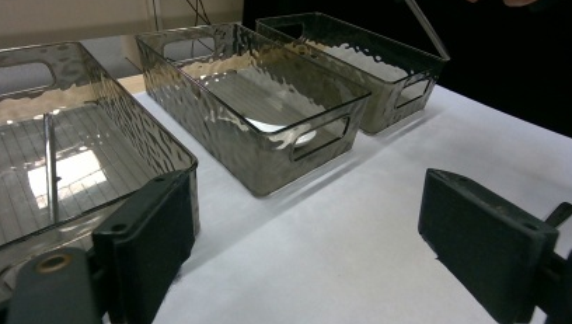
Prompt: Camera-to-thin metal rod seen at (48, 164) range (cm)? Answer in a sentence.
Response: The picture puts the thin metal rod seen at (48, 164) at a depth of 28.9 cm.

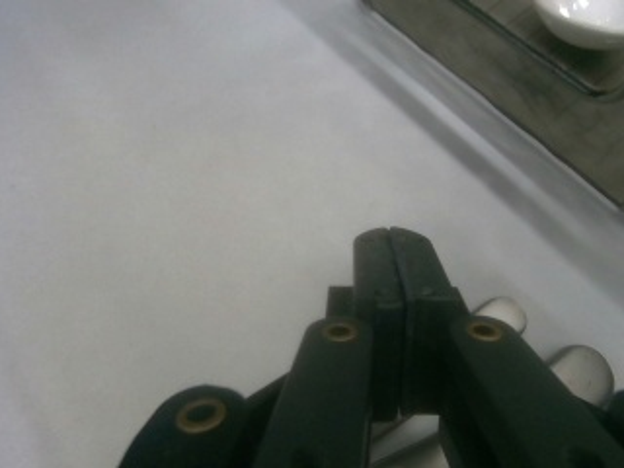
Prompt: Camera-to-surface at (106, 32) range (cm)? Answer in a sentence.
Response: The picture puts the surface at (106, 32) at a depth of 19.6 cm.

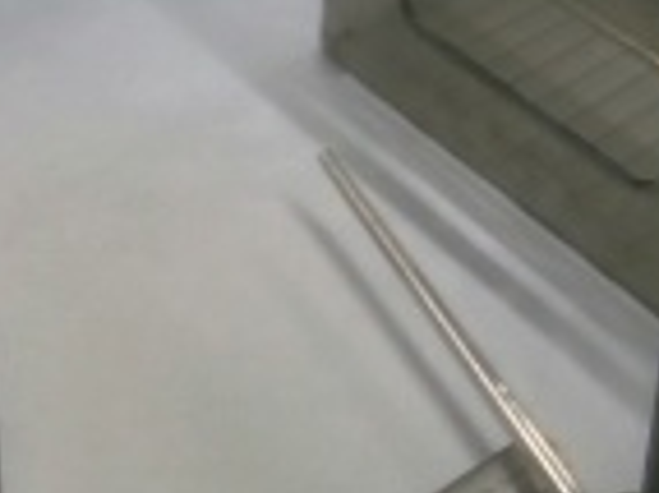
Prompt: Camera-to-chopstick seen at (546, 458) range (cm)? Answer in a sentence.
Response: The picture puts the chopstick seen at (546, 458) at a depth of 21.1 cm.

